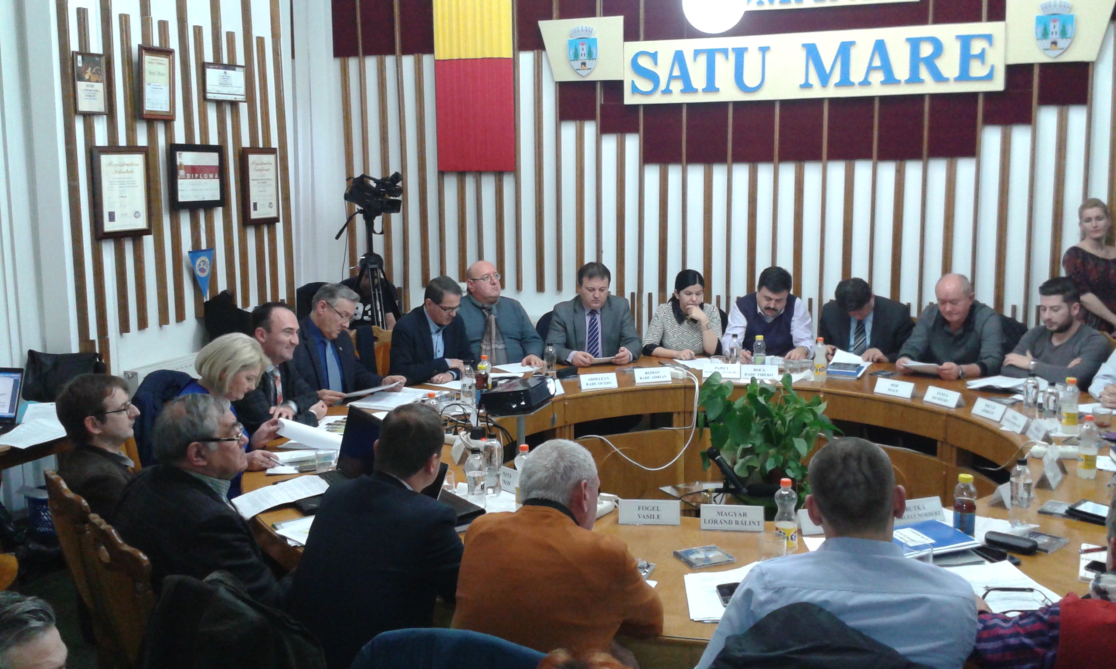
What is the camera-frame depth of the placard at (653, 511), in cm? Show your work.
Opposite edges: (618, 511), (680, 512)
Real size parallel to the image plane: about 20.6 cm
Size in pixels = sqrt((680 - 618)^2 + (512 - 511)^2) = 62 px
Focal length: about 930 px
Distance from the camera = focal length * real size / size in pixels = 930 * 20.6 / 62 = 309.0 cm
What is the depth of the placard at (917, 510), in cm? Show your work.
Opposite edges: (895, 519), (944, 515)
Real size parallel to the image plane: about 16.2 cm
Size in pixels = sqrt((944 - 895)^2 + (519 - 515)^2) = 49 px
Distance from the camera = focal length * real size / size in pixels = 930 * 16.2 / 49 = 307.5 cm
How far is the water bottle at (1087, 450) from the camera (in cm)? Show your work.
Opposite edges: (1090, 414), (1087, 478)
Real size parallel to the image plane: about 24.2 cm
Size in pixels = sqrt((1090 - 1087)^2 + (478 - 414)^2) = 64 px
Distance from the camera = focal length * real size / size in pixels = 930 * 24.2 / 64 = 351.7 cm
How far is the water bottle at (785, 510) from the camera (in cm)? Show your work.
Opposite edges: (785, 477), (786, 552)
Real size parallel to the image plane: about 23.2 cm
Size in pixels = sqrt((786 - 785)^2 + (552 - 477)^2) = 75 px
Distance from the camera = focal length * real size / size in pixels = 930 * 23.2 / 75 = 287.7 cm
